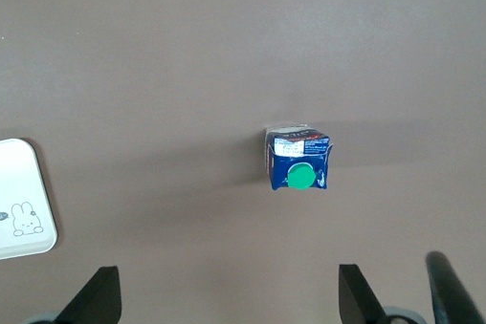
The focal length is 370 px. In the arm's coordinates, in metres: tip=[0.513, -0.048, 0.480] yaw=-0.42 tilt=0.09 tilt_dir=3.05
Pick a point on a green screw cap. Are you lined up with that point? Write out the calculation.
Green screw cap: at (301, 175)
Where the gripper would land: (267, 130)
Gap right in the image ≈ 0.048 m
Gap up in the image ≈ -0.028 m
Image right, in the arm's axes = (cos(yaw), sin(yaw)) = (cos(-0.42), sin(-0.42)) = (0.913, -0.408)
Image up, in the arm's axes = (-sin(yaw), cos(yaw)) = (0.408, 0.913)
Move = gap right × image right + gap up × image up = 0.048 × (0.913, -0.408) + (-0.028) × (0.408, 0.913) = (0.032, -0.045) m
Goal = tip + move = (0.513, -0.048) + (0.032, -0.045) = (0.545, -0.093) m
Distance to move = √(0.032² + (-0.045)²) = 0.055 m
Lined up (within 0.02 m)? 0.055 ≥ 0.02, so no
